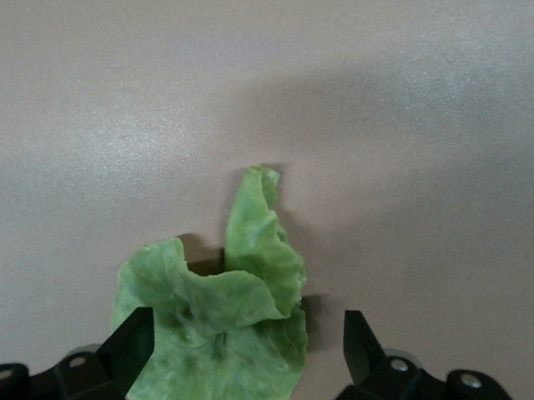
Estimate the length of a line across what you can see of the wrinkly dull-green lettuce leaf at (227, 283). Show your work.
Real size ≈ 9.2 cm
Endpoints: (118, 283), (303, 283)
Size in the image = 303 - 118 = 185 px
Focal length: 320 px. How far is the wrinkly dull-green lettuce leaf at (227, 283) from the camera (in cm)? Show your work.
Distance = focal length * real size / size in the image = 320 * 9.2 / 185 = 15.9 cm
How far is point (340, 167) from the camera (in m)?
0.15
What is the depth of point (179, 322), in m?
0.16
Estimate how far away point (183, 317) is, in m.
0.16
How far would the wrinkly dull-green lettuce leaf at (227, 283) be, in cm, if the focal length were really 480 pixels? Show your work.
Distance = focal length * real size / size in the image = 480 * 9.2 / 185 = 23.9 cm
